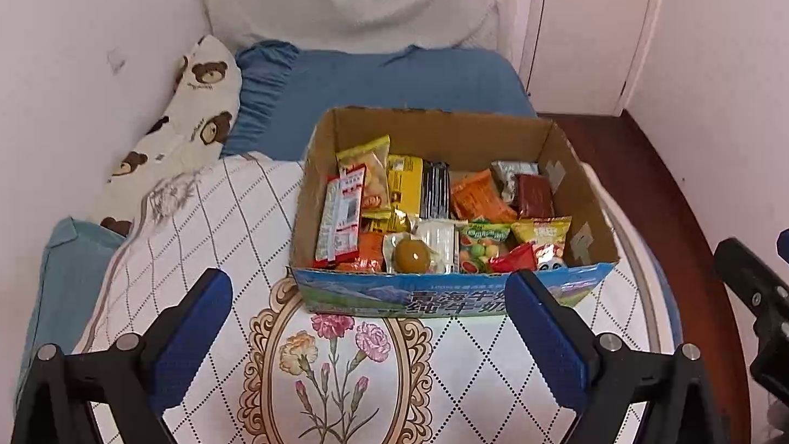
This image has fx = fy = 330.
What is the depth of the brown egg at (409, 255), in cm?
35.8
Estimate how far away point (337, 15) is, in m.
1.49
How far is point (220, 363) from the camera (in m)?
0.31
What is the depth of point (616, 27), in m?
1.45
